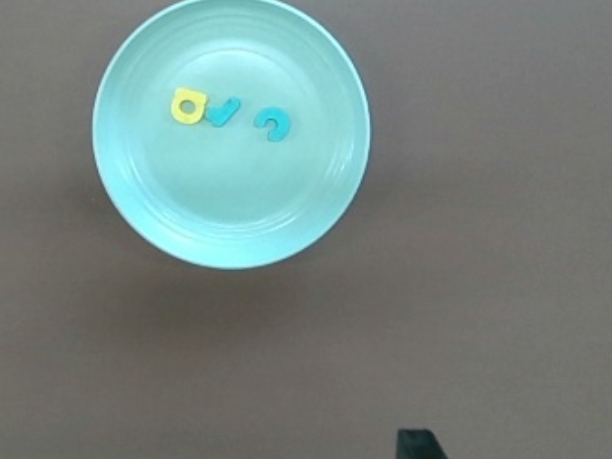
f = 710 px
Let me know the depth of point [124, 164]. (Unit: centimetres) 50.3 centimetres from the camera.
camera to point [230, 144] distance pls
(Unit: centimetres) 51.5 centimetres, roughly.
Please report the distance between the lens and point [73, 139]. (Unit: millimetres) The depth is 511 millimetres.
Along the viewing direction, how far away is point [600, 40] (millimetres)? 525 millimetres or so.
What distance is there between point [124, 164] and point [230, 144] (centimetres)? About 7.9 centimetres, straight-line.
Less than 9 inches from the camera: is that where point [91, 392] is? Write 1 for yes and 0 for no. 0
